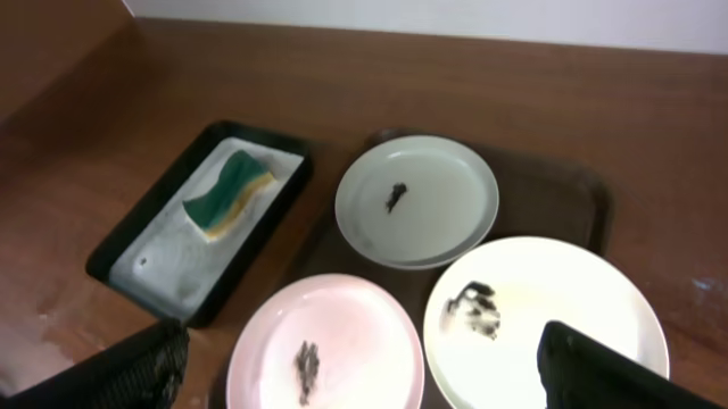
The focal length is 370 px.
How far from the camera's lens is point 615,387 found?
0.067 m

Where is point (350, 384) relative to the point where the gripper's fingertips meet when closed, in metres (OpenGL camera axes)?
(-0.009, -0.135, -0.248)

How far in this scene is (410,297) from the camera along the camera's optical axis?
38.3 centimetres

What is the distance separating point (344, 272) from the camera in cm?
41.3

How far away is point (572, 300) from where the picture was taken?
0.348 metres

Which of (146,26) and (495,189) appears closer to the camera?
(495,189)

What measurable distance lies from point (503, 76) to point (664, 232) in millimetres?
300

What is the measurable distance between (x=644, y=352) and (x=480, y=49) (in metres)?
0.481

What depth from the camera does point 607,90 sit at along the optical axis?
0.499m

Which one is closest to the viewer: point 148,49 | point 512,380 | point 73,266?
point 512,380

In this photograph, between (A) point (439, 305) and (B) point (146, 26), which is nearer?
(A) point (439, 305)

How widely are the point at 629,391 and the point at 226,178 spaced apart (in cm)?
48.5

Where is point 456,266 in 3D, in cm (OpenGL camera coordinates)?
(9.8, -6.5, -37.6)

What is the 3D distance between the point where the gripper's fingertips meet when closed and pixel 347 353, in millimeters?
288

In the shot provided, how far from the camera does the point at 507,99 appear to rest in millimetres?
523

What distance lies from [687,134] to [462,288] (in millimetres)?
337

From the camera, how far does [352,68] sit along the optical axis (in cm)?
63.5

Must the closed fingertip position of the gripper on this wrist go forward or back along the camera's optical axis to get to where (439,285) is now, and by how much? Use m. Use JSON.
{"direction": "forward", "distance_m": 0.274}

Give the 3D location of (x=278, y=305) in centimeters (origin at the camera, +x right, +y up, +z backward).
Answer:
(-8.8, -10.9, -39.4)

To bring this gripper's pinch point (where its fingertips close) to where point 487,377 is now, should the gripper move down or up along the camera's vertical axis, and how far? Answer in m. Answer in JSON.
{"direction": "down", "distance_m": 0.120}

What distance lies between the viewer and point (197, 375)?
1.236 feet

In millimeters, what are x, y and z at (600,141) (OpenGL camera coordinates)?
(296, 77, -454)

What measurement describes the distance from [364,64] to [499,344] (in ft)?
1.608

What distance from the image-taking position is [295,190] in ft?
1.563

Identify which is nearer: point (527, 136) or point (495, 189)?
point (495, 189)

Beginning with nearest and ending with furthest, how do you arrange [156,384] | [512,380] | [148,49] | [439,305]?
[156,384] < [512,380] < [439,305] < [148,49]

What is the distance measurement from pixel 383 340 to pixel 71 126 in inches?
28.41
